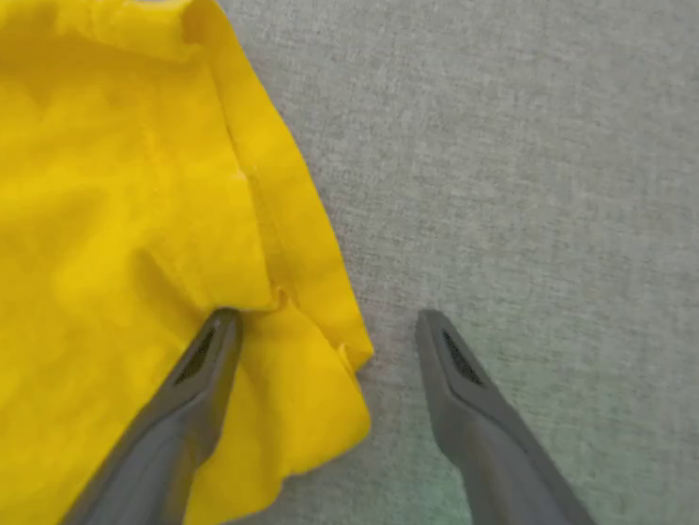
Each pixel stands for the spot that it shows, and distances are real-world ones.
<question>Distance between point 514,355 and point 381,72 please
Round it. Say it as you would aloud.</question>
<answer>Eight centimetres</answer>
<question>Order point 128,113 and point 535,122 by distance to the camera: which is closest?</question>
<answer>Point 128,113</answer>
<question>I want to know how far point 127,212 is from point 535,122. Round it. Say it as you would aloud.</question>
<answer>Ten centimetres</answer>
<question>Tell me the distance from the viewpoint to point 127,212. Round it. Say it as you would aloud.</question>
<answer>Nine centimetres</answer>
